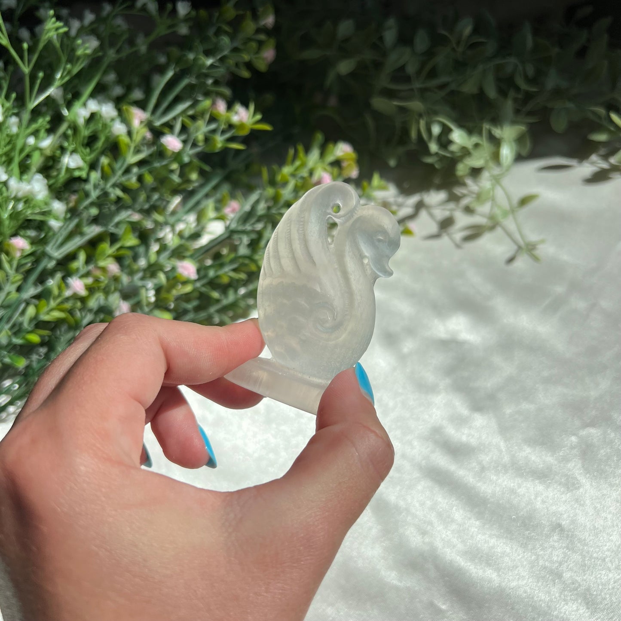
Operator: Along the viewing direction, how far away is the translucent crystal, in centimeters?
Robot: ~26.8 cm.
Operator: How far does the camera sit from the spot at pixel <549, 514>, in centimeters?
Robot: ~35.6 cm.
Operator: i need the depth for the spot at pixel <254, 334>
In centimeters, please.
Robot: ~28.5 cm.
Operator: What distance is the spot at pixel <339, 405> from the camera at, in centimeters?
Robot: ~24.7 cm.
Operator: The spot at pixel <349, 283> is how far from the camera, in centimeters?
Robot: ~26.7 cm.
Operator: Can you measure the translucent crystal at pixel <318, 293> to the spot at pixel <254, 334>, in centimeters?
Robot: ~2.7 cm.
